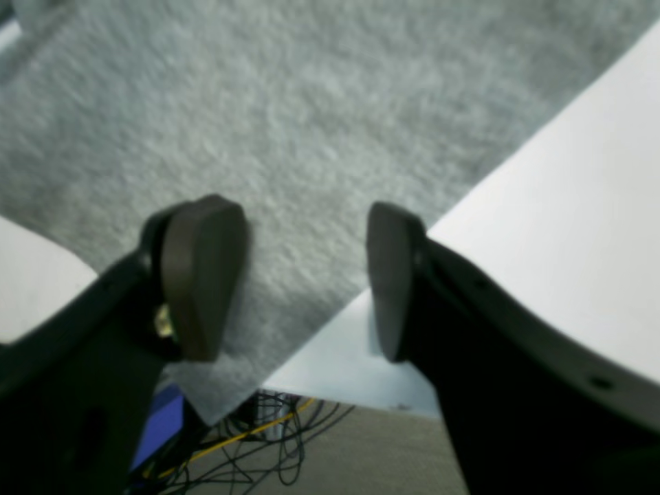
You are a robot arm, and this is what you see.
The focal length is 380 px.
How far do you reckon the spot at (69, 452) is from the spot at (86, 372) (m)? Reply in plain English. The distance separating the spot at (69, 452) and the spot at (86, 372) is roughly 0.013 meters.
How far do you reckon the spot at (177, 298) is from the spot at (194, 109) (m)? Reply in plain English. The distance separating the spot at (177, 298) and the spot at (194, 109) is roughly 0.077 meters.
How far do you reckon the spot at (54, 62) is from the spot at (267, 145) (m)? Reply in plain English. The distance separating the spot at (54, 62) and the spot at (267, 145) is roughly 0.075 meters.
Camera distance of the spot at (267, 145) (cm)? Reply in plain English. From where the picture was taken, the spot at (267, 145) is about 12.3 centimeters away.
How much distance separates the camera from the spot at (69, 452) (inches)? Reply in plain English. From the viewpoint of this photo, the spot at (69, 452) is 2.3 inches away.
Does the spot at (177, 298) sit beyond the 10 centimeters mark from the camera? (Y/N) N
